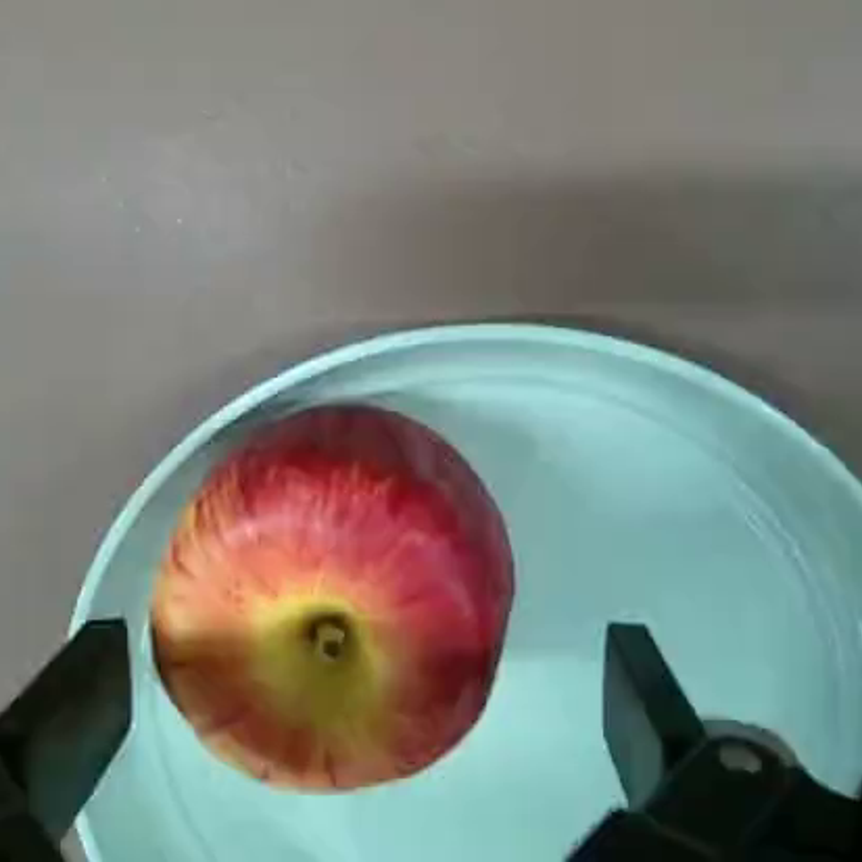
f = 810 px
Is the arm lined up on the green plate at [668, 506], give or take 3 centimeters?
no

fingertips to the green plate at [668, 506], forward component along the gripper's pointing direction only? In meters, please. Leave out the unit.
0.030

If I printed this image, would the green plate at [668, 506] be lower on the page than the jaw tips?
no

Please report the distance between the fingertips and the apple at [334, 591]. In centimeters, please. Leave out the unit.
2.2

